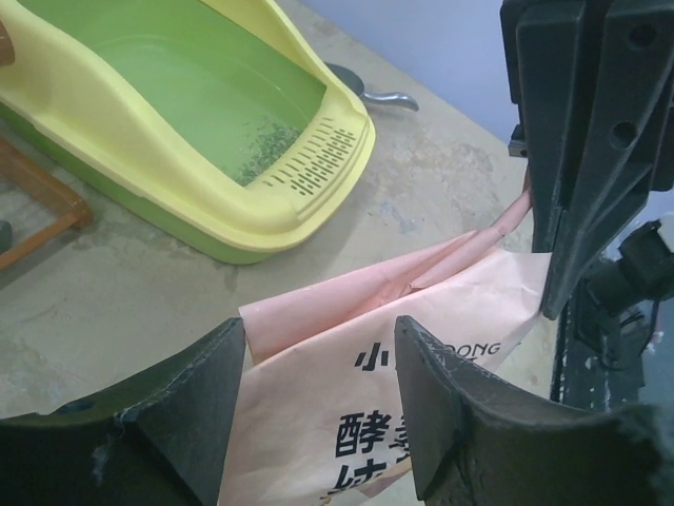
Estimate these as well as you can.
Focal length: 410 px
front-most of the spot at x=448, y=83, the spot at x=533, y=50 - The spot at x=533, y=50.
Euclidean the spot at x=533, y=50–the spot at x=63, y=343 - 364 millimeters.
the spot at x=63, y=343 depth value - 318 millimeters.
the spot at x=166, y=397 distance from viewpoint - 78 millimeters.
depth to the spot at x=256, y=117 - 537 millimeters.
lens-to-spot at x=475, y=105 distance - 772 millimeters.
